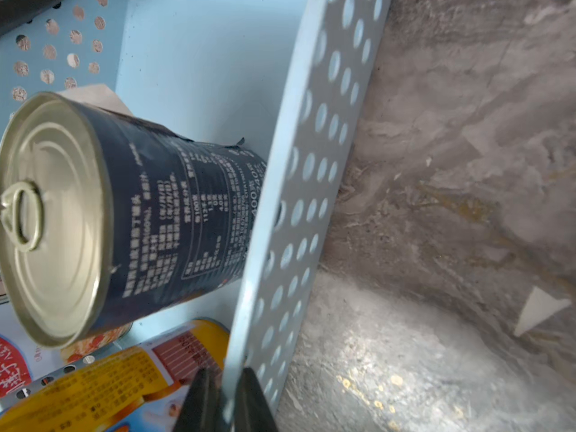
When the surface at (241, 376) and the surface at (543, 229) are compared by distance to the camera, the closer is the surface at (241, 376).
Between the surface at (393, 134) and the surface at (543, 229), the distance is 0.06 m.
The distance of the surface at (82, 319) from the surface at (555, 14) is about 0.18 m.
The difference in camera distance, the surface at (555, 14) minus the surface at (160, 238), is 0.04 m.
